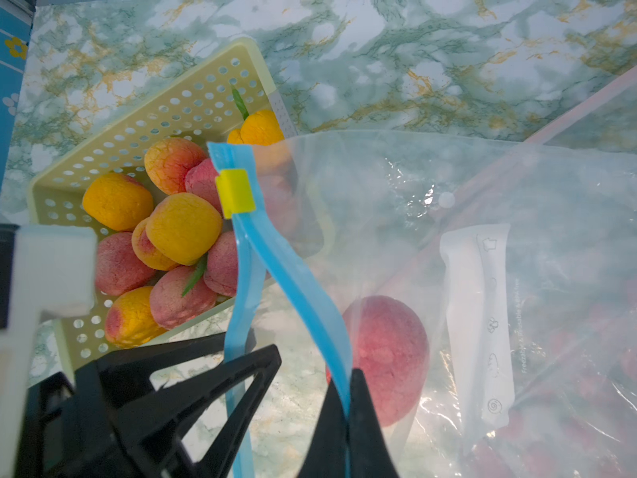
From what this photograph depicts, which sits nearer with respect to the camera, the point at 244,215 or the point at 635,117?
the point at 244,215

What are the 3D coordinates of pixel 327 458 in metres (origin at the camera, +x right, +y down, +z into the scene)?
(0.002, 0.046, 0.061)

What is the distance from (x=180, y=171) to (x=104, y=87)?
0.234 metres

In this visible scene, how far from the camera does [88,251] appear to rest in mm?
104

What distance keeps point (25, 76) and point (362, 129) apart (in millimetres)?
546

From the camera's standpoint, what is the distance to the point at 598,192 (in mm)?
238

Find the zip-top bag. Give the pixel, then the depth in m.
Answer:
(585, 232), 0.239 m

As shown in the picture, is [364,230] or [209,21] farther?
[209,21]

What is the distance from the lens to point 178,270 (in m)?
0.296

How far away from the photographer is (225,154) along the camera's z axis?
9.3 centimetres

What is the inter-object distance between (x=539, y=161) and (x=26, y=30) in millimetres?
775

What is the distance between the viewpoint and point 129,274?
31.6 centimetres

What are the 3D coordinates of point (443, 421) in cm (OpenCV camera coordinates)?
(12.3, 16.6, 25.7)

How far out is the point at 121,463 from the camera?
106mm

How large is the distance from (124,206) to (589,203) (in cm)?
49.4

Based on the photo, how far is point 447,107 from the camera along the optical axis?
28.2 centimetres

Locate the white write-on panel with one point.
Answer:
[472, 290]

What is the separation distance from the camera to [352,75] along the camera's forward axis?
31.3cm

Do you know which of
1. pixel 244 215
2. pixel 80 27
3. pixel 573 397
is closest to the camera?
pixel 244 215
